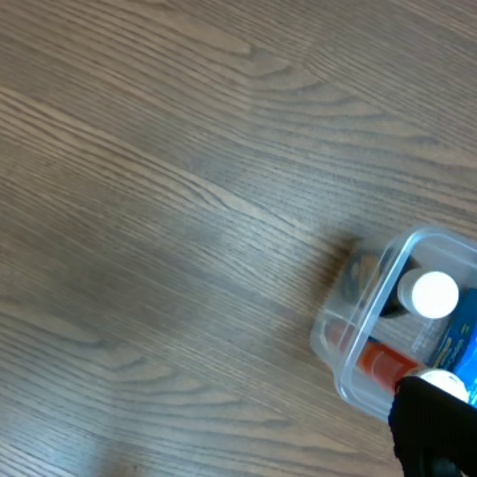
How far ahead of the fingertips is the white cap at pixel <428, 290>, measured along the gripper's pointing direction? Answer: Approximately 15.2 cm
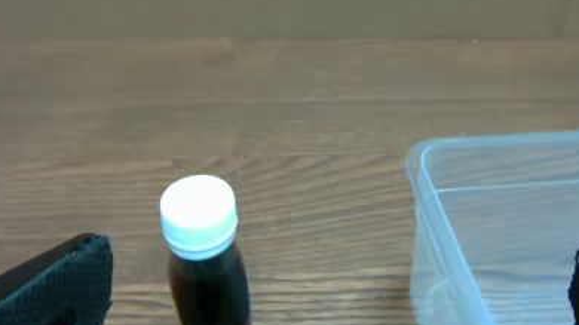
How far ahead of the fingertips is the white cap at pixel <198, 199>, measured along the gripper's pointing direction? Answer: Approximately 8.2 cm
